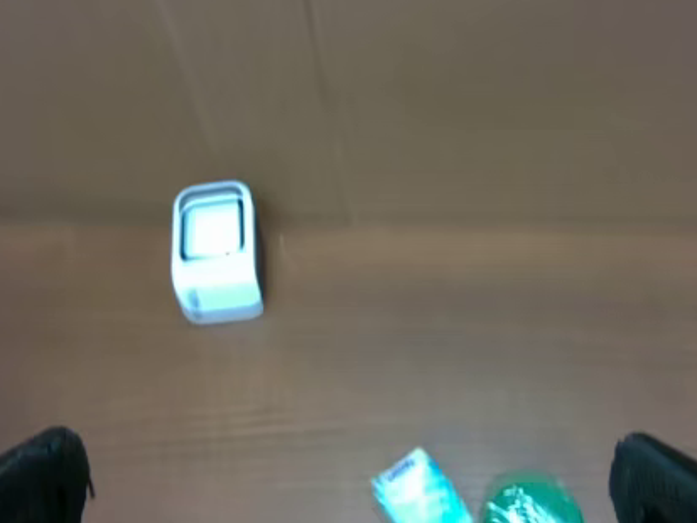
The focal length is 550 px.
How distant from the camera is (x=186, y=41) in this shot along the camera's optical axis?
530mm

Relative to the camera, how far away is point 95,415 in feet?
1.805

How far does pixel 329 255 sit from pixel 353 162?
0.112 meters

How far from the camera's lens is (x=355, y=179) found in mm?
628

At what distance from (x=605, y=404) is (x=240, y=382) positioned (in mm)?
343

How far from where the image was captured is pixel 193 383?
0.558 meters

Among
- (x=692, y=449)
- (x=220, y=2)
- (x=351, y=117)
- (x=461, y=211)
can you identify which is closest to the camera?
(x=692, y=449)

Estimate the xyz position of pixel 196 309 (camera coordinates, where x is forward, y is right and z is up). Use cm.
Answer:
(59.8, -16.5, -5.2)

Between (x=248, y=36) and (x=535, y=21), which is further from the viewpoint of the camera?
(x=248, y=36)

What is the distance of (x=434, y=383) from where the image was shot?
519 mm

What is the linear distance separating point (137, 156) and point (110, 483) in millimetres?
369

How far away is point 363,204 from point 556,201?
0.218 meters

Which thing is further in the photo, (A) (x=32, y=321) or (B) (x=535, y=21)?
(A) (x=32, y=321)

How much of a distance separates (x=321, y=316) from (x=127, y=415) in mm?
217

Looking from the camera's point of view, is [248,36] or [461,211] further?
[461,211]

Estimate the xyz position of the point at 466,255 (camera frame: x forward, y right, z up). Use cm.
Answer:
(61.4, 13.3, 0.7)

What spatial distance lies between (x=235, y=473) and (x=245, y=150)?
342 mm

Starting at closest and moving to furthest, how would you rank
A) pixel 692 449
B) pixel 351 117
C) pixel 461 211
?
pixel 692 449 → pixel 351 117 → pixel 461 211

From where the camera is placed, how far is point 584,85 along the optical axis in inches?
19.48

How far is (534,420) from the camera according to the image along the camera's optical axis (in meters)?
0.482

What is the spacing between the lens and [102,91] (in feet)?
1.954

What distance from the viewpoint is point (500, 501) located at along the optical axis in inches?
14.39

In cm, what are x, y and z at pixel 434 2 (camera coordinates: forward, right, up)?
(46.2, 7.3, 22.1)
